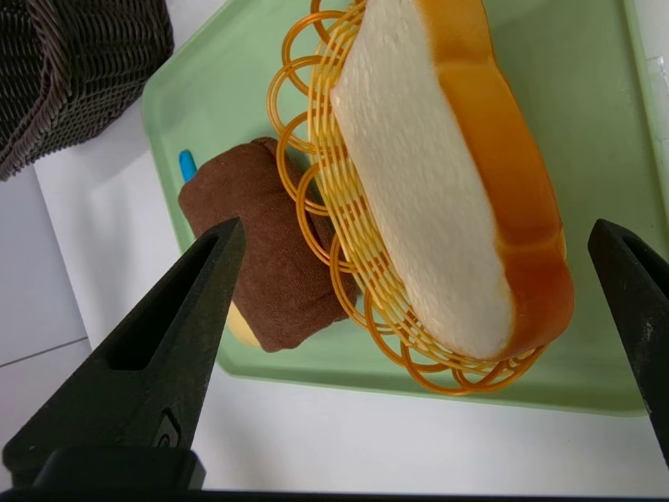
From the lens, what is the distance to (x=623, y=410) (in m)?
0.18

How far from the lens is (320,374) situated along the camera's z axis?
337 mm

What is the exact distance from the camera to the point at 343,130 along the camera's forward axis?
0.677ft

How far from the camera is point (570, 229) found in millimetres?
190

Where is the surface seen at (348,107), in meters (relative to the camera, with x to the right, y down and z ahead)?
(0.007, -0.061, 0.194)

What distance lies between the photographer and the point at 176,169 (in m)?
0.42

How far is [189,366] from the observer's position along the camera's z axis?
0.286 ft

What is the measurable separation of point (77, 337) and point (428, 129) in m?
0.77

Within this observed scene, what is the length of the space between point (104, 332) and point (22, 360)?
132 mm

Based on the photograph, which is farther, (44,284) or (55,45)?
(44,284)

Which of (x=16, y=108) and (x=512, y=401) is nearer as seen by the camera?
(x=512, y=401)

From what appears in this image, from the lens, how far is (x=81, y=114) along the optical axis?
0.41 m

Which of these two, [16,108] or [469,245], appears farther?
[16,108]

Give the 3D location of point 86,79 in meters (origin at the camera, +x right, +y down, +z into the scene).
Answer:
(-0.172, -0.120, 0.332)

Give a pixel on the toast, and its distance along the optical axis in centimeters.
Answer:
(442,188), 14.4 centimeters

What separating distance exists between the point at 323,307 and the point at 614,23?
0.19 meters

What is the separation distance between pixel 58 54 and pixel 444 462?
35.1cm

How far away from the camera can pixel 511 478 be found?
24.1 cm
